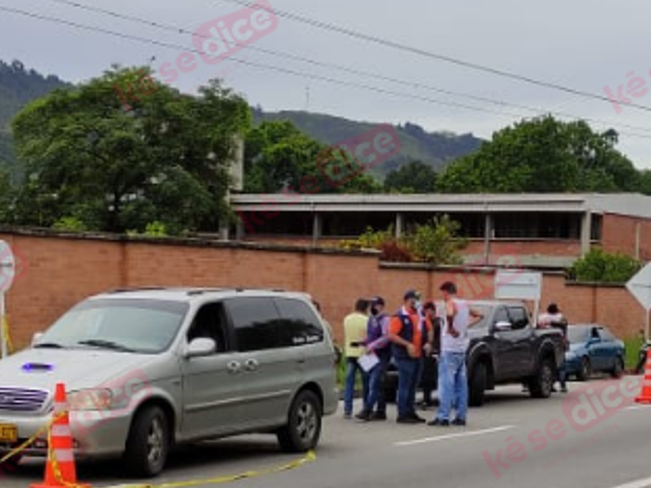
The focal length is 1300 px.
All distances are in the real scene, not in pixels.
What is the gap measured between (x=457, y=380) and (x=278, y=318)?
4.22 meters

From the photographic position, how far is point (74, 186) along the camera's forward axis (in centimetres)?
6091

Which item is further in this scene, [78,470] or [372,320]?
[372,320]

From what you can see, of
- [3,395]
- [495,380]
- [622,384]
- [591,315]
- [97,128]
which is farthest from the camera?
[97,128]

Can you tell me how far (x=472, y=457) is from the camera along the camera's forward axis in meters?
13.7

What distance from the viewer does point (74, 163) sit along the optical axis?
6033cm

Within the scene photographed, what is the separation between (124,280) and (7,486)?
13.6 metres

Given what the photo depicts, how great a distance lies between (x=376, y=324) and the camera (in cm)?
1835

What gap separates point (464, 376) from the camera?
17392mm

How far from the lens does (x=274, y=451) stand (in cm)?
1401

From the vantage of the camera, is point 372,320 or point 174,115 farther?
point 174,115

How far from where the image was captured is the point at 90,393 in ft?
36.6

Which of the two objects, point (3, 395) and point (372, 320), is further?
point (372, 320)

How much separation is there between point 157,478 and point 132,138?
50094mm

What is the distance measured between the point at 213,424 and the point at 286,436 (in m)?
1.46

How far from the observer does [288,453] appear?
13836 mm

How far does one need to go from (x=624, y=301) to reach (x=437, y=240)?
38.9 ft

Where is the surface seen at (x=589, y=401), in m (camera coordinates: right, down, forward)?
(4.65, 2.78, 22.88)

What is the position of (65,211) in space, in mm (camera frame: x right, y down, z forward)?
(-12211, -1506, 61006)

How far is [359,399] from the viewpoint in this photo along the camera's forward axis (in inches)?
861

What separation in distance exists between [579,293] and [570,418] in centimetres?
2702

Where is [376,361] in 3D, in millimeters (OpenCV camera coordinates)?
(717, 1659, 18202)

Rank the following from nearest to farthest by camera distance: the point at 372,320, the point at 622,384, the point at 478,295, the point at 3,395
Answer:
the point at 3,395 < the point at 372,320 < the point at 622,384 < the point at 478,295
